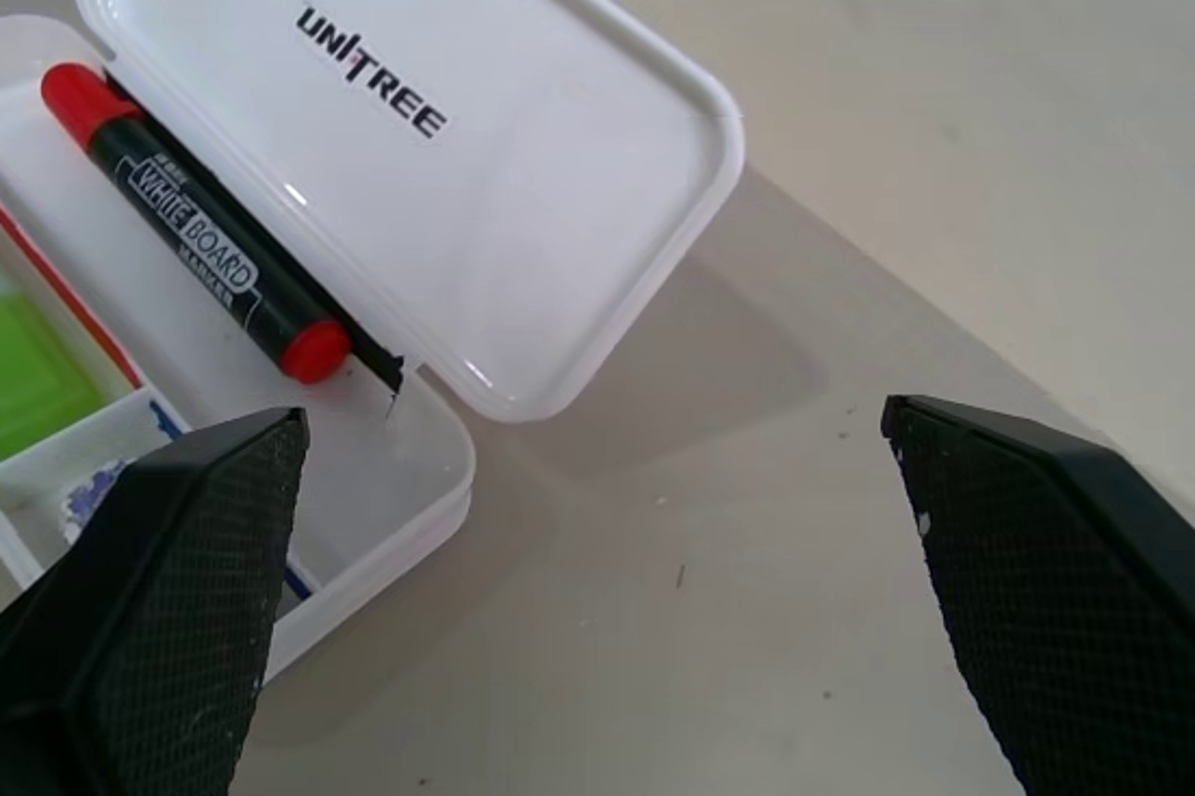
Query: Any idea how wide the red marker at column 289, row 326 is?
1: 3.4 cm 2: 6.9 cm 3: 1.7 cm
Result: 3
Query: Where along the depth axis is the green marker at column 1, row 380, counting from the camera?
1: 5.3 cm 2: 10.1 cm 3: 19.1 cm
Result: 3
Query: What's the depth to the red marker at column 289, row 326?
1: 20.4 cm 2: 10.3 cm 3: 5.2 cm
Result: 1
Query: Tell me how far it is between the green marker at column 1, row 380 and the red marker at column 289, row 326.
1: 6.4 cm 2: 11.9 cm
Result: 1
